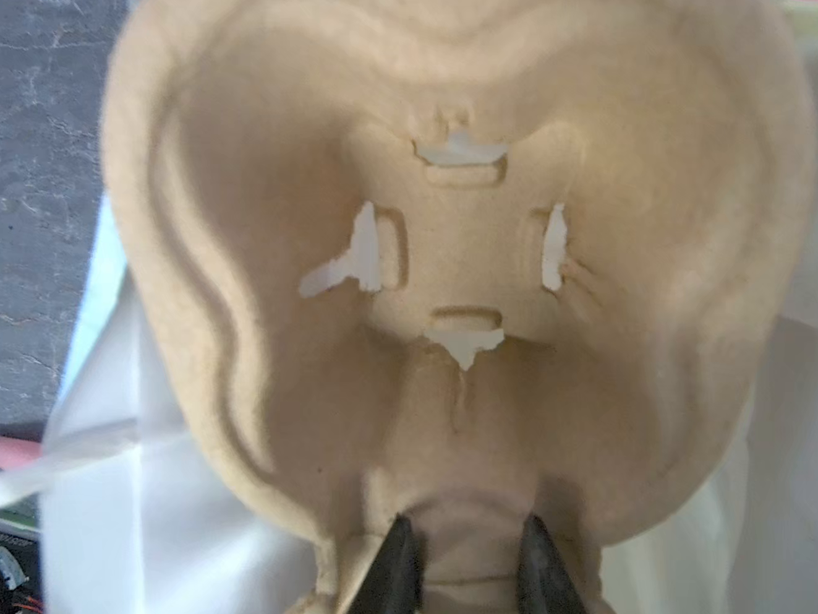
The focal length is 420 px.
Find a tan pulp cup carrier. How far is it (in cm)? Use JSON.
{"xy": [546, 195], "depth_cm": 10.0}
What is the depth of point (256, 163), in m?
0.070
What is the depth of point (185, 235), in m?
0.065
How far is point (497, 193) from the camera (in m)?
0.099
